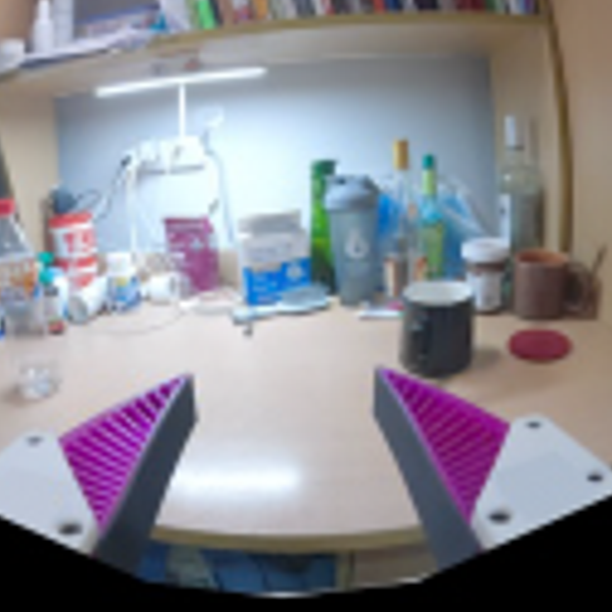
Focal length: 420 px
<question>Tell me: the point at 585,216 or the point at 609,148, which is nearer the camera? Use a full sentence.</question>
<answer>Comparing the point at 585,216 and the point at 609,148, the smaller distance from the camera belongs to the point at 609,148.</answer>
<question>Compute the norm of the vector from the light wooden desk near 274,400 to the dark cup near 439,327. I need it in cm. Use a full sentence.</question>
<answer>The light wooden desk near 274,400 and the dark cup near 439,327 sit about 20.6 centimeters from each other.</answer>
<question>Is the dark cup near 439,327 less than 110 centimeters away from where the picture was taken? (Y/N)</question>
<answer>Y</answer>
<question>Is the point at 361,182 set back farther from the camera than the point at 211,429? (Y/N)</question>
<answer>Y</answer>
